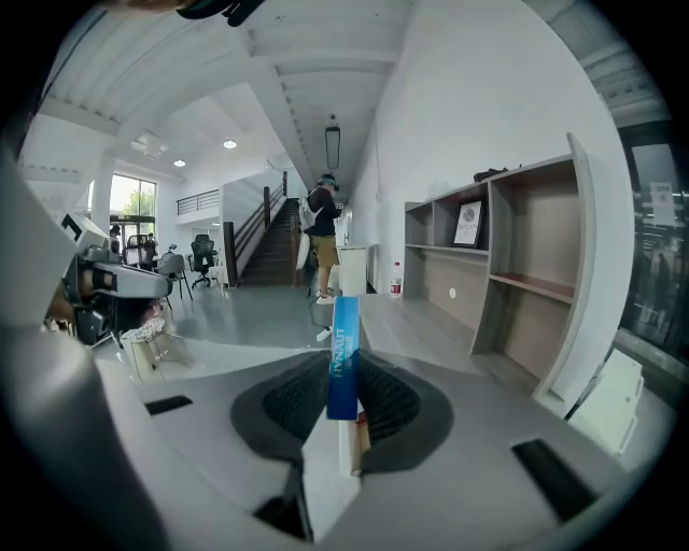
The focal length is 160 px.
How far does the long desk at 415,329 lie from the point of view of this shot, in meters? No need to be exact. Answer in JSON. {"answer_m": 0.6}
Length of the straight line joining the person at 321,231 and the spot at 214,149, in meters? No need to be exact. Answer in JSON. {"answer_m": 6.4}
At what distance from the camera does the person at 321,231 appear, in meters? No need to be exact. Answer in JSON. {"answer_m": 1.8}
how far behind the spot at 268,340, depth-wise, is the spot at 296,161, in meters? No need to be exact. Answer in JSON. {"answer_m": 1.3}
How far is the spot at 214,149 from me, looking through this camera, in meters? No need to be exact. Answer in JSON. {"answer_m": 4.1}
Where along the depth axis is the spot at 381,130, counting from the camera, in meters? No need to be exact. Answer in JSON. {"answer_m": 1.4}
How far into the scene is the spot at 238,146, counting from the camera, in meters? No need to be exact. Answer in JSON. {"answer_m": 4.3}
